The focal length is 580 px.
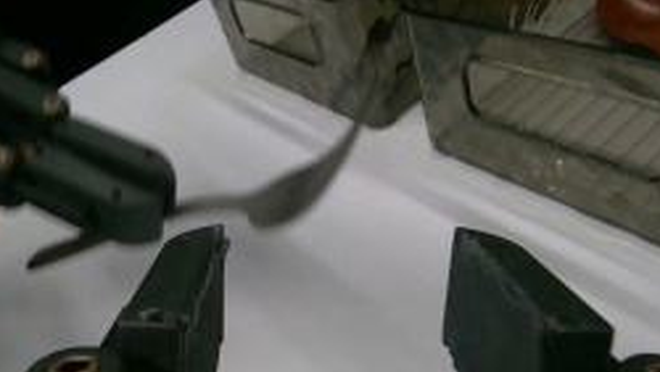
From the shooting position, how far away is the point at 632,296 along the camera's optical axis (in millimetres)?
203

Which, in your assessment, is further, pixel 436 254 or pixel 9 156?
pixel 436 254

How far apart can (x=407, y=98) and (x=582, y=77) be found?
129 mm

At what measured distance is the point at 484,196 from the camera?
257mm

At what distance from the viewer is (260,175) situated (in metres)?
0.316

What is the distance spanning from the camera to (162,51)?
483 mm

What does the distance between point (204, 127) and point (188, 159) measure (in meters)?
0.032

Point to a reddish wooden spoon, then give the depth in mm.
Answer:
(650, 11), 293 mm

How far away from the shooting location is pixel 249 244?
27.9 centimetres

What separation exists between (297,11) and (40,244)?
20.3 centimetres

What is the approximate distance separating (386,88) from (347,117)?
0.037 metres

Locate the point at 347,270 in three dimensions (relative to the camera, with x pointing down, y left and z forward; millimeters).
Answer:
(37, -7, 248)

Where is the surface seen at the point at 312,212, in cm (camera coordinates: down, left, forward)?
(1.3, 0.9, 28.2)

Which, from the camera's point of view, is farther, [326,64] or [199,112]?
[199,112]

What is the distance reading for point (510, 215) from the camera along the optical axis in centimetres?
24.5

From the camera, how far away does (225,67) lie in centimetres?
42.5

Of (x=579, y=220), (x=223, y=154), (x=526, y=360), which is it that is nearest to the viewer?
(x=526, y=360)

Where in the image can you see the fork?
(289, 191)

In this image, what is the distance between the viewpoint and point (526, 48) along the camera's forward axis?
0.667 ft
